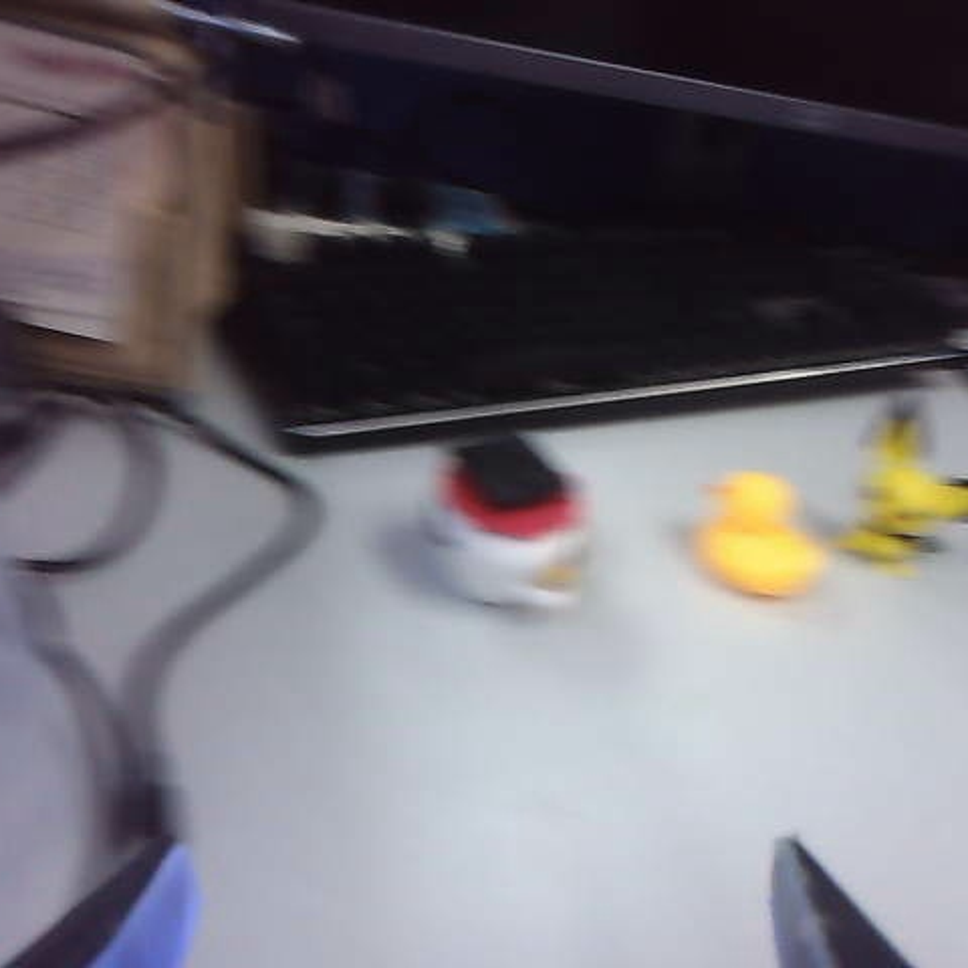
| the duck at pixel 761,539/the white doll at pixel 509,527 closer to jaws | white doll |
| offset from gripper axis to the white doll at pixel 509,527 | left by 1.2 cm, then down by 8.5 cm |
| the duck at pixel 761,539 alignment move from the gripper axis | right by 8.8 cm, then down by 12.3 cm |
